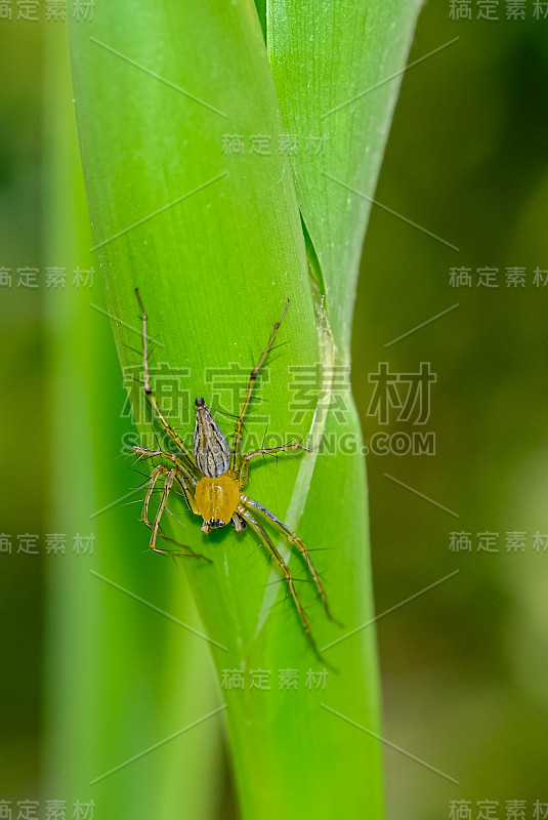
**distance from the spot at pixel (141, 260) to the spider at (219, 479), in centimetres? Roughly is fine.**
Roughly 2 cm

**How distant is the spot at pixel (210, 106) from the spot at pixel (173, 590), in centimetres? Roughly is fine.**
Roughly 3 cm

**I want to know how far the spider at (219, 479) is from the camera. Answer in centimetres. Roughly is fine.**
Roughly 5 cm

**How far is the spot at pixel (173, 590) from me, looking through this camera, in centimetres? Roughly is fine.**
Roughly 5 cm

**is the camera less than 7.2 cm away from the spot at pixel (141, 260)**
Yes

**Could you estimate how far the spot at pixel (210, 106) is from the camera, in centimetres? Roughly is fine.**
Roughly 4 cm

